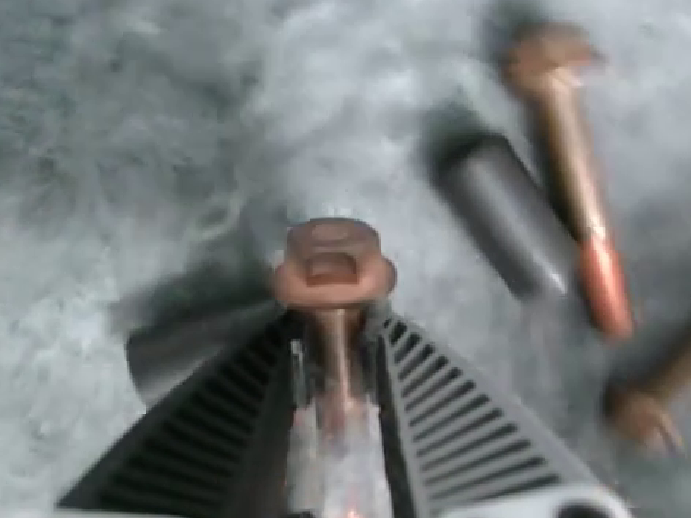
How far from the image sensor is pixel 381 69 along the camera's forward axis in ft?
0.455

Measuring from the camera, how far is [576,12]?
14.0cm

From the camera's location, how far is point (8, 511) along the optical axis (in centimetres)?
15.4

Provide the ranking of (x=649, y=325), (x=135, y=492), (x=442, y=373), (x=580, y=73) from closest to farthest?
(x=135, y=492)
(x=442, y=373)
(x=580, y=73)
(x=649, y=325)

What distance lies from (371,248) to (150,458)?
0.048 meters

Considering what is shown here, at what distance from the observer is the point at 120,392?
0.494 ft

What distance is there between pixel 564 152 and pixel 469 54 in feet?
0.096

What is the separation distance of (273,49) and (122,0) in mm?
31

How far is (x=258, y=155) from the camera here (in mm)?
141

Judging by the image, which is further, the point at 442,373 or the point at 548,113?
the point at 548,113

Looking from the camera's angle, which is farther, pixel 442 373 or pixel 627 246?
pixel 627 246

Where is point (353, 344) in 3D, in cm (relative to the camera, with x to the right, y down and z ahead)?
(0.1, 1.5, 11.6)

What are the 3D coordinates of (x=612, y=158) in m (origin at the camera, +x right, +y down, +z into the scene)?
(0.061, -0.023, 0.149)

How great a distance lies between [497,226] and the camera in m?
0.138

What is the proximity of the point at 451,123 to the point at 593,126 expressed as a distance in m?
0.033

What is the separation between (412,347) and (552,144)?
0.058 m

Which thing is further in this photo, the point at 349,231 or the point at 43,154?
the point at 43,154

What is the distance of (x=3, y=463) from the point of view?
0.498 feet

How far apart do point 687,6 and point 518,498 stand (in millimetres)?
118

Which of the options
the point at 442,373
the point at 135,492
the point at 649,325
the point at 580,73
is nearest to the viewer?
the point at 135,492

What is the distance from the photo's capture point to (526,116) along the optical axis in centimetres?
14.4

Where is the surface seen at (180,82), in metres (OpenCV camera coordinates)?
(-0.034, -0.036, 0.136)

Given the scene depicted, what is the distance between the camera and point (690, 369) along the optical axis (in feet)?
0.520
